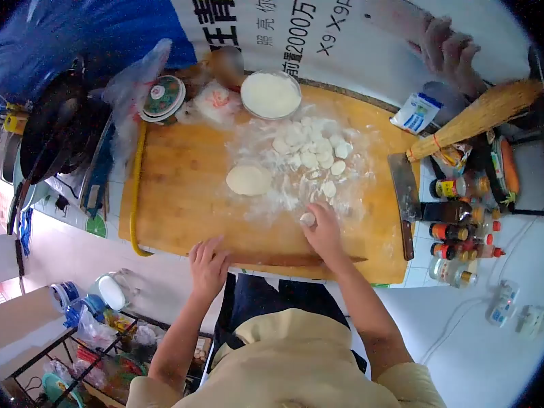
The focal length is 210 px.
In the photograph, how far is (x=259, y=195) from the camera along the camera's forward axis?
496mm

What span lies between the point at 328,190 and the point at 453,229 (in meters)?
0.464

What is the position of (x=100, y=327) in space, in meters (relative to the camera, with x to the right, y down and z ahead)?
(-1.049, 0.751, 0.778)

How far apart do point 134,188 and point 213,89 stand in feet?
1.117

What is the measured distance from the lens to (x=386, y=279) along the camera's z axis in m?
0.540

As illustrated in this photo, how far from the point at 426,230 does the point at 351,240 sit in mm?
317

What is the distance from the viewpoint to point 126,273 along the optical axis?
112.0 centimetres

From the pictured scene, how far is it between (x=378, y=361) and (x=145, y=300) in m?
1.442

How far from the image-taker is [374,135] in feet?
1.771

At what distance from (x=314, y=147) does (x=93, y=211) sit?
2.134 feet

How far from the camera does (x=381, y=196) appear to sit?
52.9cm

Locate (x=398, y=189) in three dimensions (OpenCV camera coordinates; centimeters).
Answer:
(36.9, -4.3, 52.7)

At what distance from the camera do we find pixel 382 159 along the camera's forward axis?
536mm

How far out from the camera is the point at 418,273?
56.2 cm

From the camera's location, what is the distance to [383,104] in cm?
51.3

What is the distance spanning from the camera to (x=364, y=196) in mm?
524

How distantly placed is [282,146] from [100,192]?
53.4 centimetres

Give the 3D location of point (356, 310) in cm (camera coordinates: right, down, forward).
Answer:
(17.4, 21.3, 36.0)
